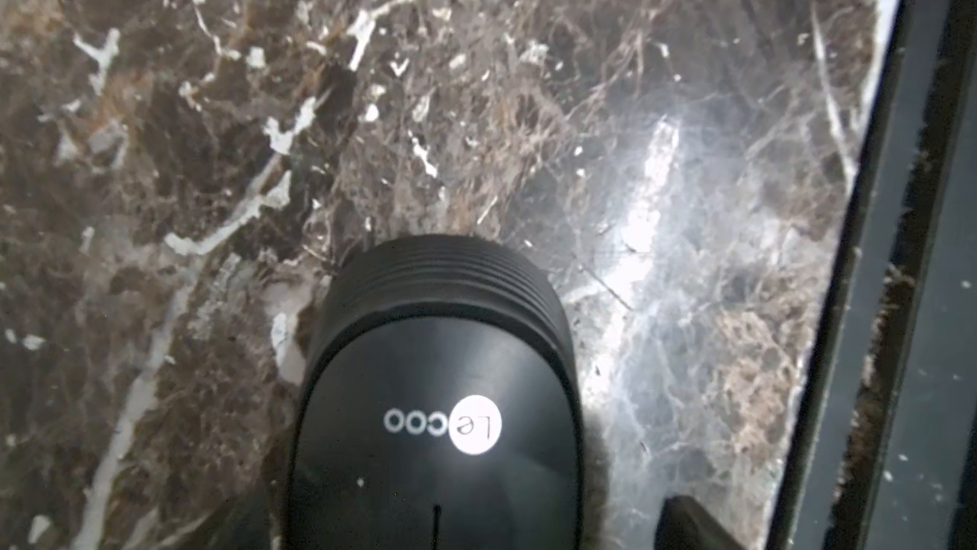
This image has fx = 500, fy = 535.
What two moves in the plane perpendicular to the gripper's axis would put the TCP in line with the black mouse at pixel [437, 452]? Shift it 0.4 cm to the left and 1.5 cm up.
